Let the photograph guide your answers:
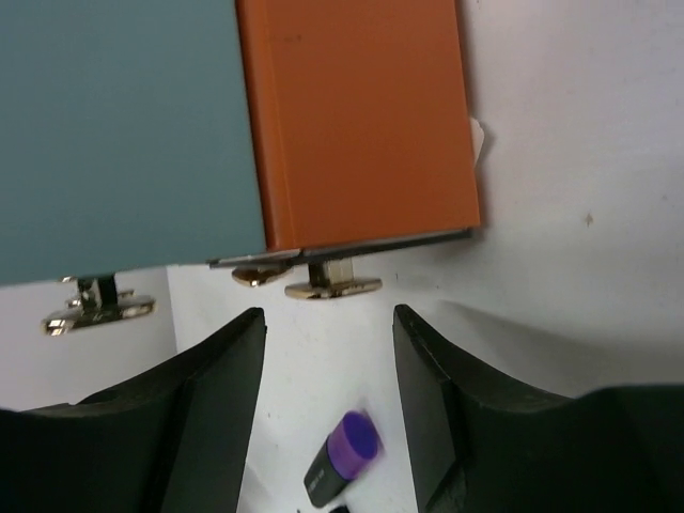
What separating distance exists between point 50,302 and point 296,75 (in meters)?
0.935

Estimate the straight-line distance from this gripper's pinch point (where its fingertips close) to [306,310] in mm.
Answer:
127

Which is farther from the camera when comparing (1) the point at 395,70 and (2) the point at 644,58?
(1) the point at 395,70

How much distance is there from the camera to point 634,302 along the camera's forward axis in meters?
0.102

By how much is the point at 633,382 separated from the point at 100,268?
4.98 inches

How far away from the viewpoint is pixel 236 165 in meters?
0.096

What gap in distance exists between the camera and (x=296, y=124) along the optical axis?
101 mm

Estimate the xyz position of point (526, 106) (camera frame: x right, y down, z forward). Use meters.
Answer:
(0.053, -0.044, 0.121)

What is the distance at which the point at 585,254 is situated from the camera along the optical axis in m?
0.111

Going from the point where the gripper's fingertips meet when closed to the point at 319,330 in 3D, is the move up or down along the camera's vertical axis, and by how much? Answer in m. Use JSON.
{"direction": "down", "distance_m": 0.025}

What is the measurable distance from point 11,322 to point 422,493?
964mm

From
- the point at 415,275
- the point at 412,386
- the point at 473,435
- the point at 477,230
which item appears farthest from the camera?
the point at 415,275

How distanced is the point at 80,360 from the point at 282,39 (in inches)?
37.91

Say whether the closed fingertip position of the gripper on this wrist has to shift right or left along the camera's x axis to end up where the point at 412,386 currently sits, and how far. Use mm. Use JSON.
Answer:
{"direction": "right", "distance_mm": 22}

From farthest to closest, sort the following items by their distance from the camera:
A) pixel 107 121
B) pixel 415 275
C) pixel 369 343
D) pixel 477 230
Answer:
pixel 369 343, pixel 415 275, pixel 477 230, pixel 107 121

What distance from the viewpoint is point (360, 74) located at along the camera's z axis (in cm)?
11.1

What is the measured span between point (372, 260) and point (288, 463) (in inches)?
8.99

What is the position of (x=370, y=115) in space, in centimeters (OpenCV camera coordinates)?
(0.7, -3.8, 11.2)

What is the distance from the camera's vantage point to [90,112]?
0.082 m

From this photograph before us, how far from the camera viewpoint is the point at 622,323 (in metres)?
0.105

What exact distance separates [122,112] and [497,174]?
105 millimetres

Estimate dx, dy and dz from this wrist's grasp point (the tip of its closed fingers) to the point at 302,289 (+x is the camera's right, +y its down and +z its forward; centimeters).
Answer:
(-1.0, -0.9, 0.5)

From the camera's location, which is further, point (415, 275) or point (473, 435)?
point (415, 275)

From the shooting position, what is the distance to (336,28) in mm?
107

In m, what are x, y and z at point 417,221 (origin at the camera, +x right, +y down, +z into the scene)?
(0.021, -0.011, 0.120)

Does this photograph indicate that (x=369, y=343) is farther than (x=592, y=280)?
Yes

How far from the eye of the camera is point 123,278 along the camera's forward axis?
896mm
